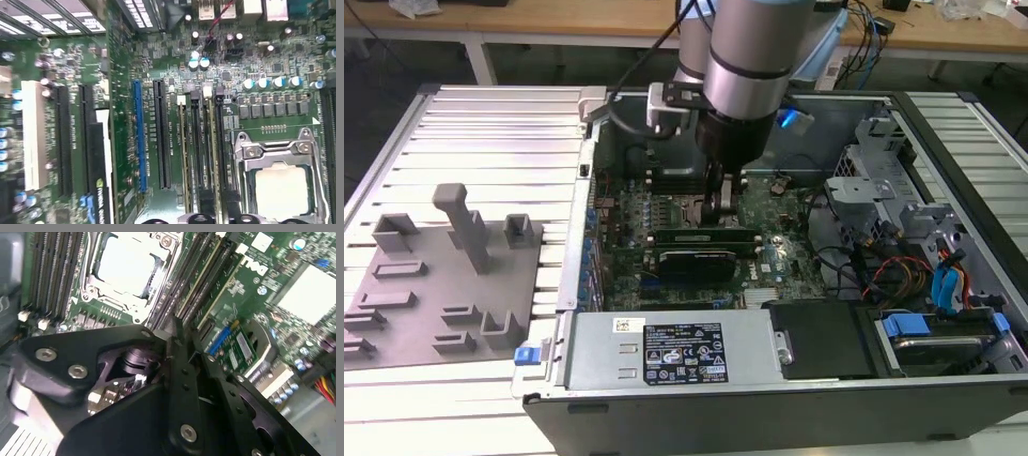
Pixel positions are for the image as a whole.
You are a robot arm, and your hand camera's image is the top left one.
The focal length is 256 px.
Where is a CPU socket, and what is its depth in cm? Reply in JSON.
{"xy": [282, 181], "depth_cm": 21.3}
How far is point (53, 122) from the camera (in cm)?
21.2
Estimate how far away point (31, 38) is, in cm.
21.5
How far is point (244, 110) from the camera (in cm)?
21.8
